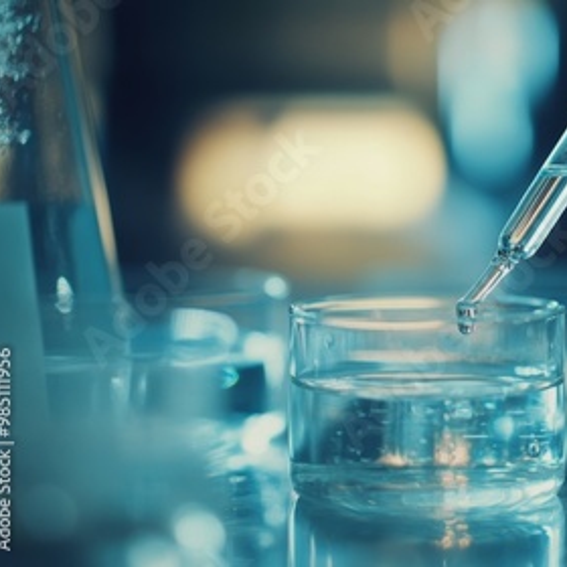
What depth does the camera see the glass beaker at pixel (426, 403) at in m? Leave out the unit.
0.383
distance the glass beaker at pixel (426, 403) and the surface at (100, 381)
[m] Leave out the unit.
0.068
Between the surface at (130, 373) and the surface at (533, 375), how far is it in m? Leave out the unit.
0.080
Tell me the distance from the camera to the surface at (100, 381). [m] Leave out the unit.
0.403
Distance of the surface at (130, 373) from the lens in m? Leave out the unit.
0.407
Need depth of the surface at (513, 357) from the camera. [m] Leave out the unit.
0.397
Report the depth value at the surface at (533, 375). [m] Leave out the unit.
0.399
